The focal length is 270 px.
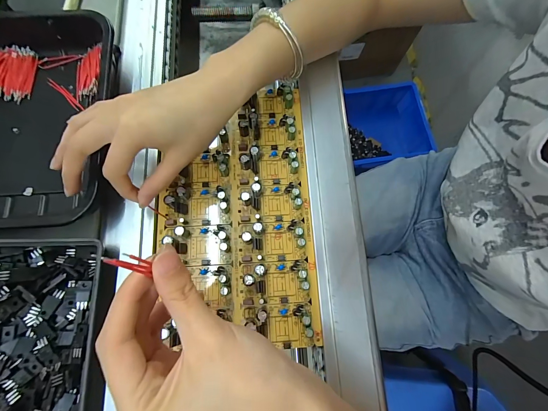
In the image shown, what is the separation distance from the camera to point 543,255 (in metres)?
0.223

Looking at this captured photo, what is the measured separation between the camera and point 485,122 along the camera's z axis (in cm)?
25.9

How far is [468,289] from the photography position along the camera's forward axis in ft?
1.312

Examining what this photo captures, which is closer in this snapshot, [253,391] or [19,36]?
[253,391]

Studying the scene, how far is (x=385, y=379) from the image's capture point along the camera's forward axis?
491mm

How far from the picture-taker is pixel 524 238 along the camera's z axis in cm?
24.0

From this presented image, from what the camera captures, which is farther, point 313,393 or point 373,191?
point 373,191

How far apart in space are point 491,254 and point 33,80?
1.562 ft

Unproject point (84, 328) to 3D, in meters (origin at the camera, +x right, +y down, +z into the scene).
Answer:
(-0.144, 0.093, 0.206)

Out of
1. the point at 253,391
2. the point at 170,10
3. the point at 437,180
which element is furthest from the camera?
the point at 437,180

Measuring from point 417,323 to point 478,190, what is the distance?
0.755ft

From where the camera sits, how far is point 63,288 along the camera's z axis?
0.720 ft

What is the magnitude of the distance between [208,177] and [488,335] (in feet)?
1.608

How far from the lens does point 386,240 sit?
470 mm

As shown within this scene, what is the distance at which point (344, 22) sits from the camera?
0.272 m

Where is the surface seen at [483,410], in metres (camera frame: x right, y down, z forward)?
(0.367, 0.359, 0.476)

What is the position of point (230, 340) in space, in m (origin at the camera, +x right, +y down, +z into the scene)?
(-0.021, 0.064, 0.128)

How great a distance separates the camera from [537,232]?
0.759 ft

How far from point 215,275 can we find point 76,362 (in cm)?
11.7

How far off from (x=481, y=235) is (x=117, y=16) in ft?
1.501

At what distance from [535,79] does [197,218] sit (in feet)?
1.023

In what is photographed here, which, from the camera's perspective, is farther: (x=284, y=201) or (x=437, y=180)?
(x=437, y=180)

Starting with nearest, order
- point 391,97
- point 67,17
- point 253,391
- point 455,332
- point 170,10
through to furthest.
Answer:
1. point 253,391
2. point 67,17
3. point 170,10
4. point 455,332
5. point 391,97
